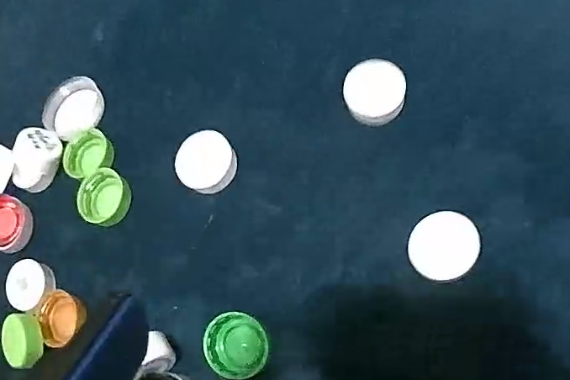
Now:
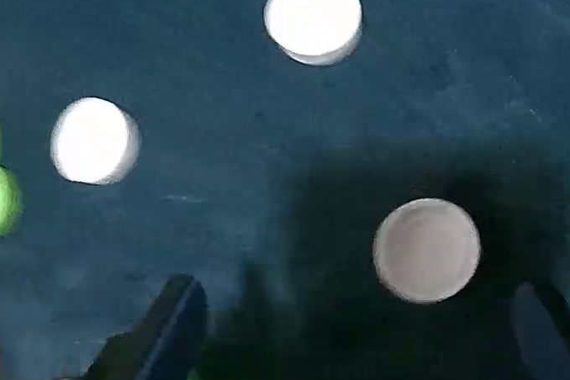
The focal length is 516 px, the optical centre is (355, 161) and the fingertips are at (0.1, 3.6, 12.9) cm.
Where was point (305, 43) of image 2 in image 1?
[366, 108]
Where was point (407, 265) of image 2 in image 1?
[430, 255]
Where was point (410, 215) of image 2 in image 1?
[435, 221]
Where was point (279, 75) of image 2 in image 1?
[345, 128]
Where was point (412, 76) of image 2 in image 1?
[438, 135]
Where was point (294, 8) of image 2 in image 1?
[360, 83]
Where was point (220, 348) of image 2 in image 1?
[285, 317]
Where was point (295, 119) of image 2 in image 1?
[354, 160]
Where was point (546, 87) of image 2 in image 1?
[531, 147]
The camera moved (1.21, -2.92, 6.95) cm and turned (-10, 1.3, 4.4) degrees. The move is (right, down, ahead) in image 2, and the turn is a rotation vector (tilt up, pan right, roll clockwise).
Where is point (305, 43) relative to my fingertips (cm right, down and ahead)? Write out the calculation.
In image 1: (366, 108)
Lens distortion: small
Corrected for the turn = (366, 108) rotated by (10, -1.3, -4.4) degrees = (347, 14)
Shift in x = 347 - 305 = 42 px
Pixels from centre = 347 - 355 = -8 px
Depth = (focal length × move right - pixels from centre × move ahead) / shift = (516 × 1.21 - (-8) × 6.95) / 42 = (624.36 - (-55.6)) / 42 = 679.96 / 42 = 16.2 cm
Right of the camera = (x - centre x) × depth / focal length = (305 - 355) × 16.2 / 516 = -1.6 cm
Down from the camera = (y - centre y) × depth / focal length = (43 - 161) × 16.2 / 516 = -3.7 cm
Offset = (right, down, depth) - fingertips = (-1.6, -3.7, 16.2) - (0.1, 3.6, 12.9) = (-1.7, -7.3, 3.3) cm
If I closed now, would that point be between the fingertips? no
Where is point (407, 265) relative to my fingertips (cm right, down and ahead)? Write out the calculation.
In image 1: (430, 255)
Lens distortion: small
Corrected for the turn = (430, 255) rotated by (10, -1.3, -4.4) degrees = (420, 158)
Shift in y = 158 - 265 = -107 px
Pixels from centre = 158 - 161 = -3 px
Depth = (focal length × move down - pixels from centre × move ahead) / shift = (516 × (-2.92) - (-3) × 6.95) / (-107) = (-1506.72 - (-20.85)) / (-107) = -1485.87 / (-107) = 13.9 cm
Right of the camera = (x - centre x) × depth / focal length = (407 - 355) × 13.9 / 516 = 1.4 cm
Down from the camera = (y - centre y) × depth / focal length = (265 - 161) × 13.9 / 516 = 2.8 cm
Offset = (right, down, depth) - fingertips = (1.4, 2.8, 13.9) - (0.1, 3.6, 12.9) = (1.3, -0.8, 1.0) cm
If I closed now, would that point be between the fingertips? maybe
